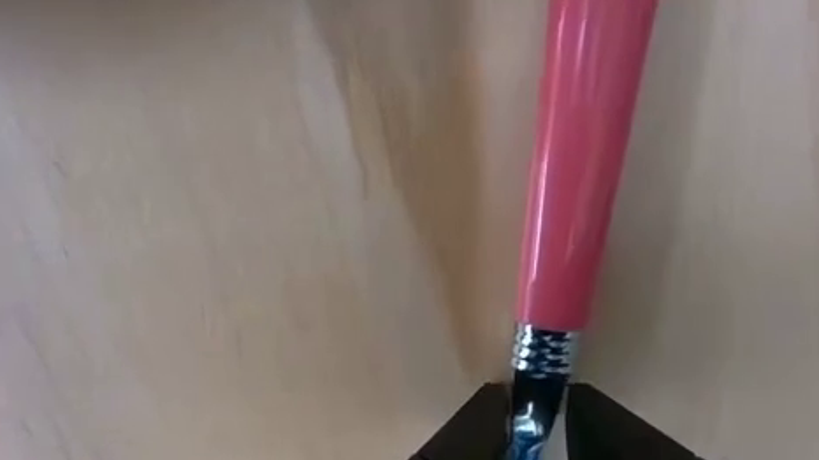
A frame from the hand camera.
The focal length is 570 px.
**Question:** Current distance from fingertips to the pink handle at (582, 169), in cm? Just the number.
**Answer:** 4.6

